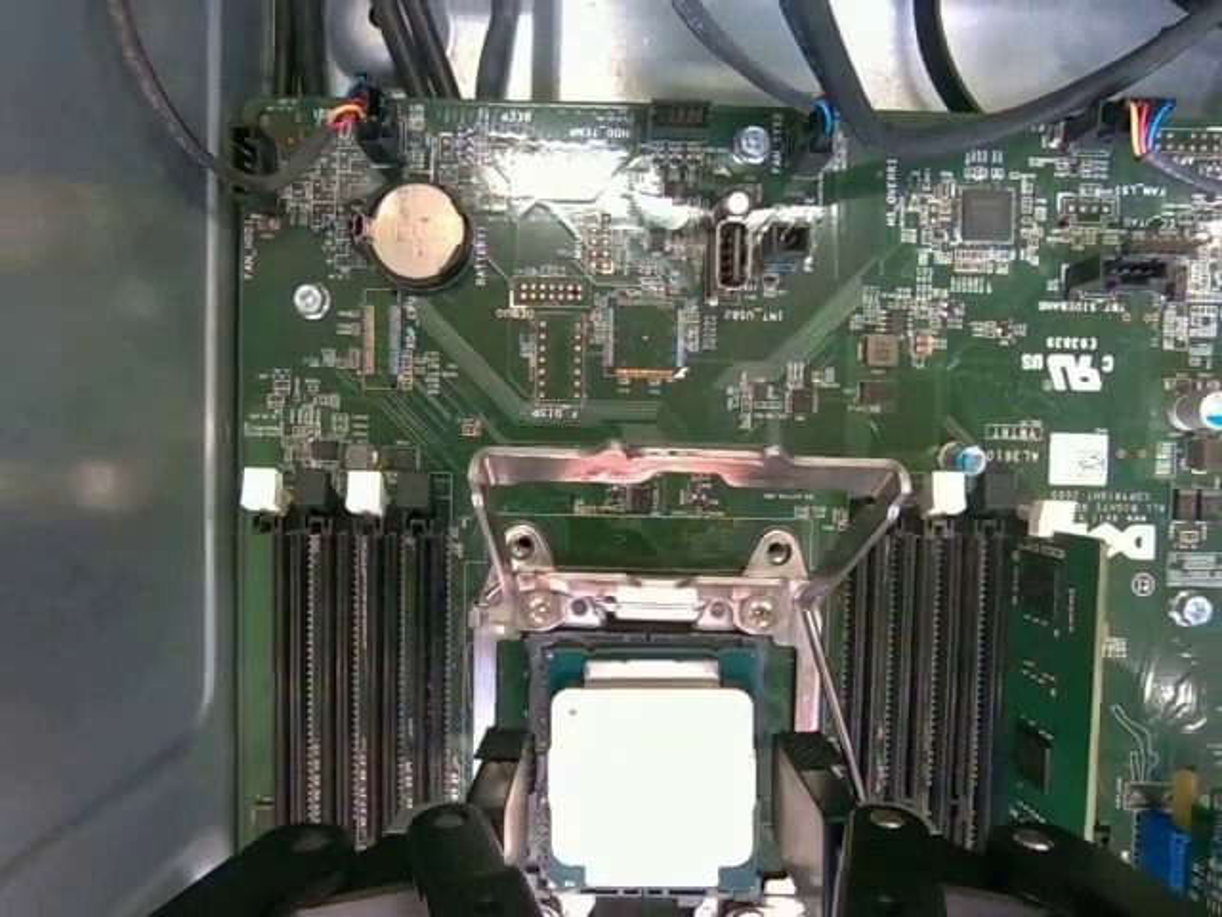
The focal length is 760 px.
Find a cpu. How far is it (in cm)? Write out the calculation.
Pixel: (650, 786)
Edge pixels: (548, 787), (755, 787)
Size in pixels = 755 − 548 = 207 px
True size ≈ 4.3 cm
Distance from the camera = focal length × true size ÷ size in pixels = 760 × 4.3 ÷ 207 = 15.8 cm
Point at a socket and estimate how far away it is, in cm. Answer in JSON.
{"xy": [650, 656], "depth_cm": 15.9}
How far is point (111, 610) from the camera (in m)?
0.128
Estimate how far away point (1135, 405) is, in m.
0.166
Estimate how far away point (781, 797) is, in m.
0.132
